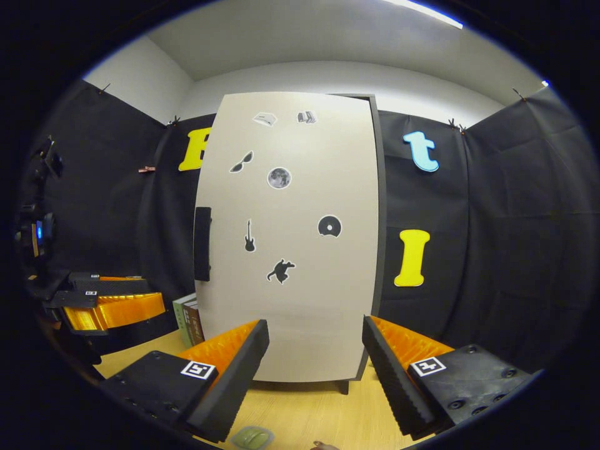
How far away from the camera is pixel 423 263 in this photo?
659 mm

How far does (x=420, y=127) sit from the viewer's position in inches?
27.34

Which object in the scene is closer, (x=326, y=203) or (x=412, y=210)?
(x=326, y=203)

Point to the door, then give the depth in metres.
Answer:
[291, 250], 0.274 metres

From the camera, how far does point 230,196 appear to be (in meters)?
0.27

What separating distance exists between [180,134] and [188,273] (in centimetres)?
81.2

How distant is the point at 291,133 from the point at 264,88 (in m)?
1.06

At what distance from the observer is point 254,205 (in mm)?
273

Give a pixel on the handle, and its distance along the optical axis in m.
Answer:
[202, 244], 0.260 m

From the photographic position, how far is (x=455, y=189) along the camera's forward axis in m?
0.65

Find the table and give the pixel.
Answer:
[310, 412]

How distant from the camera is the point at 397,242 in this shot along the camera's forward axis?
0.68 m

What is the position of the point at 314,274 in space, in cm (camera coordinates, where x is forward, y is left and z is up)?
(27.5, -2.0, -8.0)

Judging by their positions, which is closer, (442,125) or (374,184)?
(374,184)

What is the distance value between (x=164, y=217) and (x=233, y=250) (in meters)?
0.77

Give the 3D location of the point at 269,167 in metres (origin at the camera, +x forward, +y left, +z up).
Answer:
(0.277, 0.045, 0.094)

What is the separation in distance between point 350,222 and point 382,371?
23.1 centimetres

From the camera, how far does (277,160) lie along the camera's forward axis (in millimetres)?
278

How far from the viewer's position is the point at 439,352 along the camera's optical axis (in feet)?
0.21

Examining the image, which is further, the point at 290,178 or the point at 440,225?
the point at 440,225
